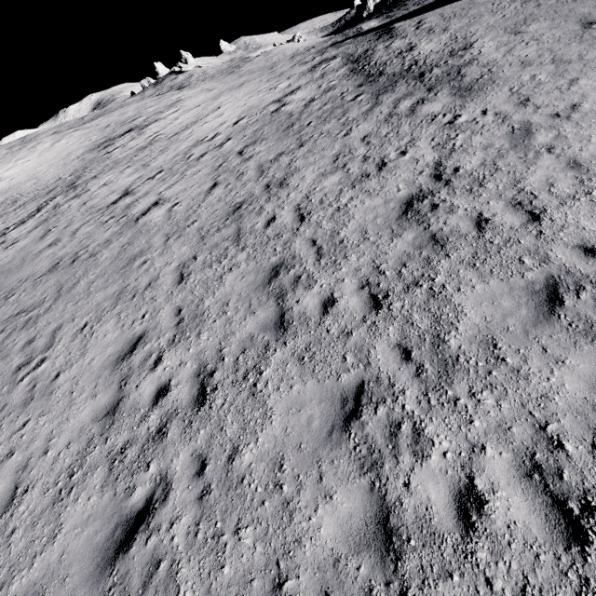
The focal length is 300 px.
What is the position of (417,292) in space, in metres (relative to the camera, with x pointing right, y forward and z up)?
(2.52, 6.27, 0.11)

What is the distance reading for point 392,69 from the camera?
51.3 ft

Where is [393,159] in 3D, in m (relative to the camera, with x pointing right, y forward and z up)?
(3.18, 9.93, 4.61)

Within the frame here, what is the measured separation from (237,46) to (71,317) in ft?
318

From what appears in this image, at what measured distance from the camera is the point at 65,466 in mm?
5969

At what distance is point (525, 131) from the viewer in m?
8.81

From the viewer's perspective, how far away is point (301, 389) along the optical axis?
558 centimetres

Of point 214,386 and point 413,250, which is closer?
point 214,386

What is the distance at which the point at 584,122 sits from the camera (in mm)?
8305

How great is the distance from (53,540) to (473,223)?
10419 mm

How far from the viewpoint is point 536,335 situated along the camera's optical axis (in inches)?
197

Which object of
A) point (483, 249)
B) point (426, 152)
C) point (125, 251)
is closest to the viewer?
point (483, 249)

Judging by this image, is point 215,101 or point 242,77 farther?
point 242,77

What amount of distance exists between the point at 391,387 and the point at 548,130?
358 inches

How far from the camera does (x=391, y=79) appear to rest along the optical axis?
14.7 metres

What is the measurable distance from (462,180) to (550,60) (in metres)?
8.05

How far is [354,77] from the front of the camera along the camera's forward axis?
16578 mm

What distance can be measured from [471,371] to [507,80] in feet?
40.3

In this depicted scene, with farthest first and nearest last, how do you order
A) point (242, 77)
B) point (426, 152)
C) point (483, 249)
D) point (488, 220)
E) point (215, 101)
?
1. point (242, 77)
2. point (215, 101)
3. point (426, 152)
4. point (488, 220)
5. point (483, 249)

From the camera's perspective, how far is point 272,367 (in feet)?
20.0

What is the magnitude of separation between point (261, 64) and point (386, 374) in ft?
126

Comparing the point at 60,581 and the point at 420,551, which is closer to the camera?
the point at 420,551

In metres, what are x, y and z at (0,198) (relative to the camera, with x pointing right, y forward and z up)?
(-19.69, 19.72, 6.56)
